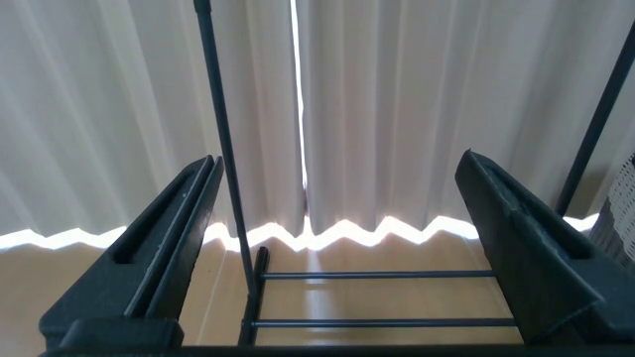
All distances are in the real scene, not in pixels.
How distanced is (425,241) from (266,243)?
0.55 meters

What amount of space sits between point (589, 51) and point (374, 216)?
719mm

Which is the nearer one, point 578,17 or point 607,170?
point 578,17

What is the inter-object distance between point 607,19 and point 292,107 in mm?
793

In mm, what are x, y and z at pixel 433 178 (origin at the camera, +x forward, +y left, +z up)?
(1005, -369, -7)

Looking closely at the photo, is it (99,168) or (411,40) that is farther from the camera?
(99,168)

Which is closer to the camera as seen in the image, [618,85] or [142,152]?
[618,85]

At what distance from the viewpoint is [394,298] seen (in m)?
0.92

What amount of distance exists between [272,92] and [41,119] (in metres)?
0.69

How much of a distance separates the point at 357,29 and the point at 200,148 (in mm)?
567

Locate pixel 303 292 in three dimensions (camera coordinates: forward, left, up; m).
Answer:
(0.957, 0.031, -0.343)

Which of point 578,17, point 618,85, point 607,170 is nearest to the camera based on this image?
point 618,85

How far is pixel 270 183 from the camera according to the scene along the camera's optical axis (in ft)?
3.52

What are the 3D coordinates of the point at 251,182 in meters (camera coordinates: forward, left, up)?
(1.062, 0.203, -0.023)

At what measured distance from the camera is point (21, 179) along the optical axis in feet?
3.51

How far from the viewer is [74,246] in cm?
116.6

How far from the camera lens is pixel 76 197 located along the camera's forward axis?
1.10 metres

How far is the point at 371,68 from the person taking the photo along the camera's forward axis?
32.99 inches

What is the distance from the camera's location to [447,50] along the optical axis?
801 millimetres

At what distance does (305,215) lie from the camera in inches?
44.22

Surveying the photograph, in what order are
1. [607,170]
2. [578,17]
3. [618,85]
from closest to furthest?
[618,85], [578,17], [607,170]

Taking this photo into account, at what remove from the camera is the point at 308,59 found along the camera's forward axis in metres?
0.82

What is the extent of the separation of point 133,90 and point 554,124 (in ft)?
3.94
